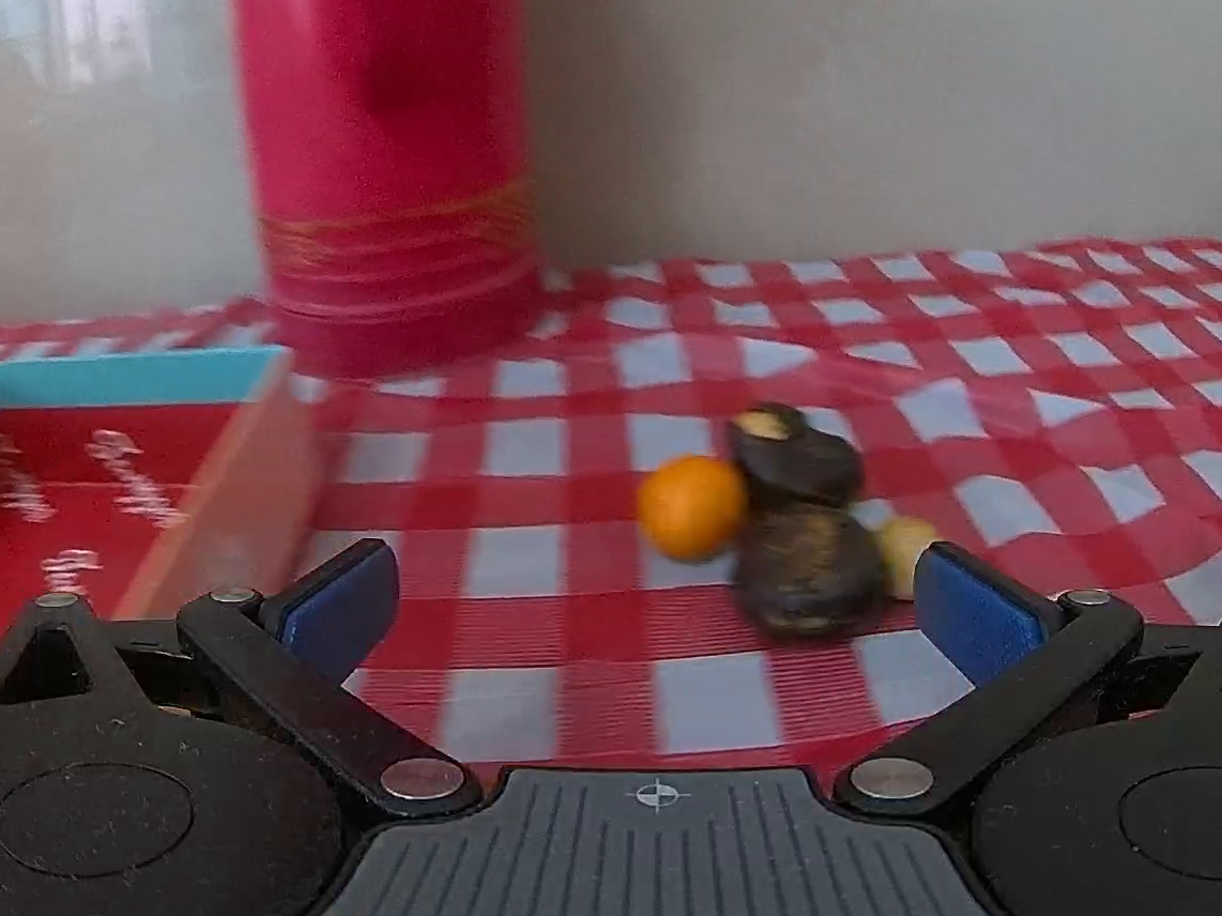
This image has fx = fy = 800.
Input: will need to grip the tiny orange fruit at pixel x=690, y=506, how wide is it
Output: 1.3 in or so.
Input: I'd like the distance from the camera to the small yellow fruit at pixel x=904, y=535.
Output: The depth is 8.3 in.
